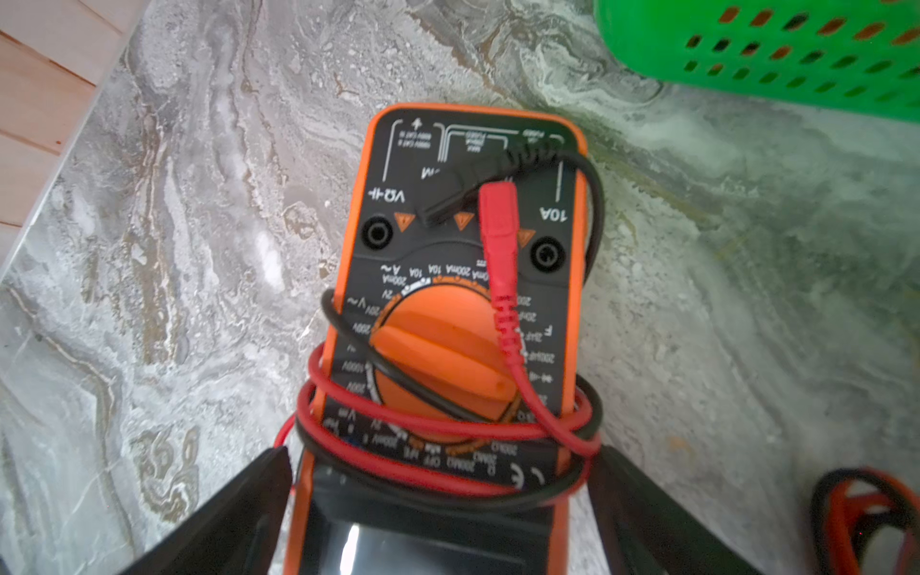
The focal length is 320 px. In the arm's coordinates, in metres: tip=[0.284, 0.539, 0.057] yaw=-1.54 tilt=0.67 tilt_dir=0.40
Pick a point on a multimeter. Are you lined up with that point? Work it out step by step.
Multimeter: at (439, 349)
Spot straight below the gripper: (444, 467)
Error right in the picture ~ 0.001 m
Error up in the picture ~ 0.032 m
Picture right, in the arm's axes = (cos(yaw), sin(yaw)) = (cos(-1.54), sin(-1.54)) = (0.031, -1.000)
Picture up, in the arm's axes = (-sin(yaw), cos(yaw)) = (1.000, 0.031)
Move = error right * picture right + error up * picture up = 0.001 * (0.031, -1.000) + 0.032 * (1.000, 0.031) = (0.032, 0.000) m
New position = tip + move = (0.284, 0.539) + (0.032, 0.000) = (0.316, 0.539) m
Distance to move = sqrt(0.032**2 + 0.000**2) = 0.032 m
Lined up (within 0.02 m)? 0.032 >= 0.02, so no
